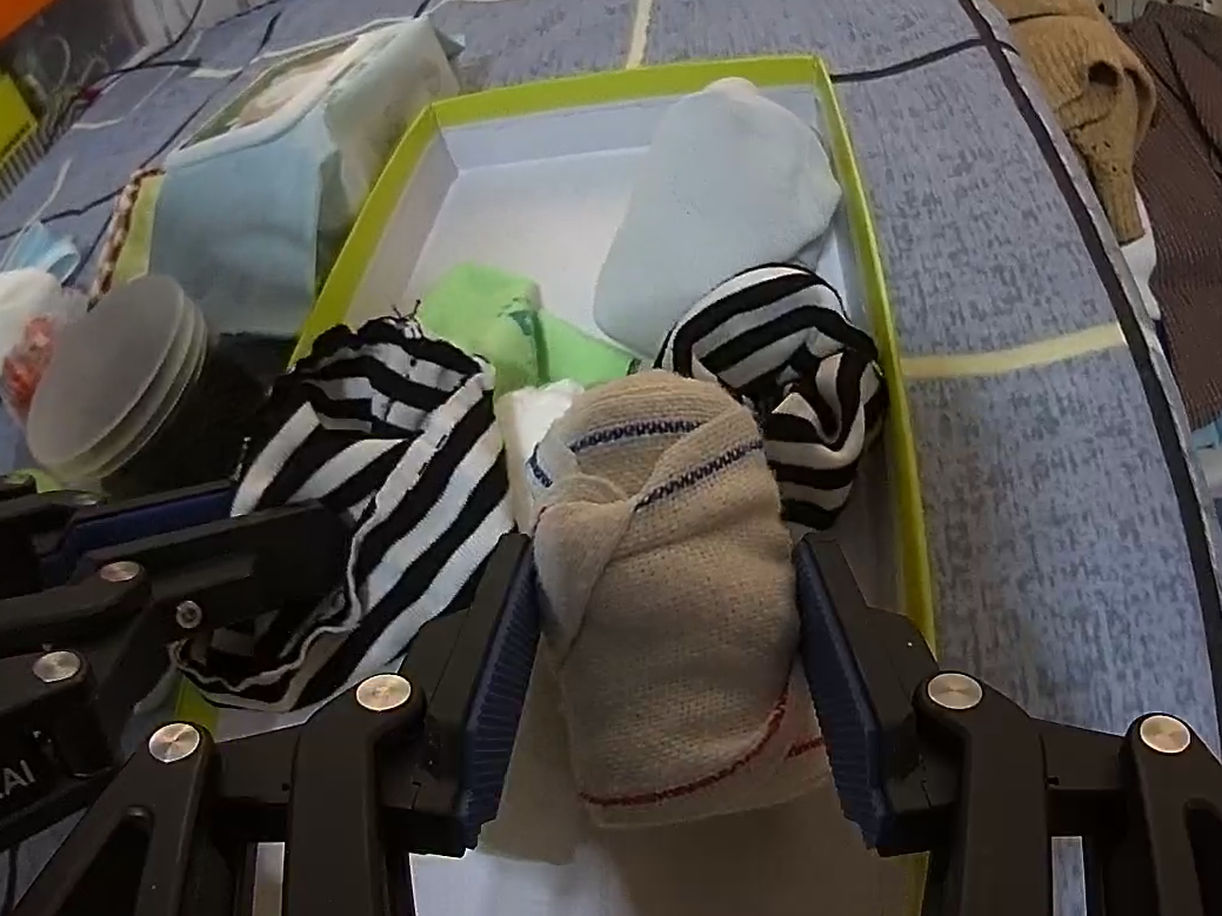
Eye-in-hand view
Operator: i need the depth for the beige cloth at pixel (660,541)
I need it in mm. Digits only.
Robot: 106
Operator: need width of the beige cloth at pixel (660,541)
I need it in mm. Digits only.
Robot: 40
